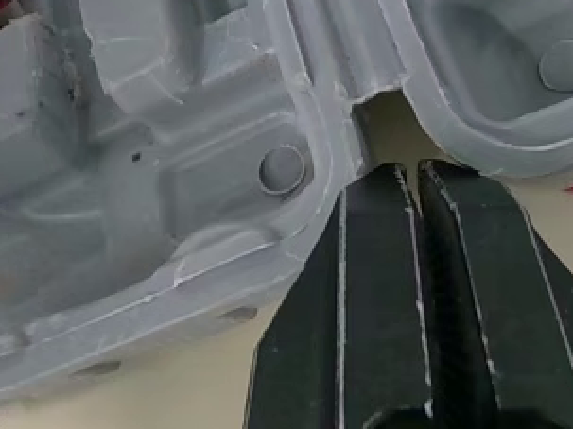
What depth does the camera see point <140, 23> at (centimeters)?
11.9 centimeters

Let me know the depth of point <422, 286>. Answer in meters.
0.067 meters

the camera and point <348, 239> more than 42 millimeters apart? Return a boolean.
true

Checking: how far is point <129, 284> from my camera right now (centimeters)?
12.7 centimeters

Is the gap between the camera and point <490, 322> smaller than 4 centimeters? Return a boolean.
false

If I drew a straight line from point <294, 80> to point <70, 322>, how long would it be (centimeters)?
5.0 centimeters

